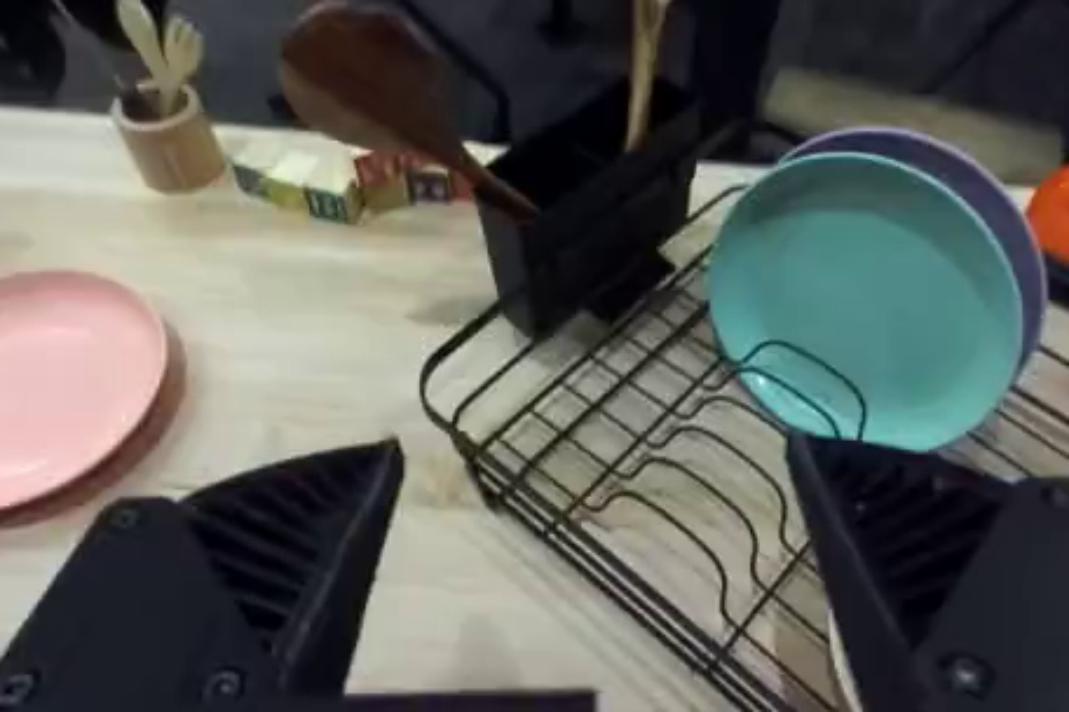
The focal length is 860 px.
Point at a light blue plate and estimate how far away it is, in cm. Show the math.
Location: (861, 279)
Edges: (711, 273), (1021, 324)
Size in the image = √((1021 − 711)² + (324 − 273)²) = 314 px
Physical size ≈ 17.0 cm
Distance from the camera = focal length × physical size ÷ size in the image = 860 × 17.0 ÷ 314 = 46.6 cm
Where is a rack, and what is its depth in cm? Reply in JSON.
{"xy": [615, 441], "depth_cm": 51.0}
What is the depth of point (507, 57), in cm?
221.2
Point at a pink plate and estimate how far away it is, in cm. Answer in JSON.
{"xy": [5, 387], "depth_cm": 52.4}
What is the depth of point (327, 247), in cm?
60.1
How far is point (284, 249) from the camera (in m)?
0.599
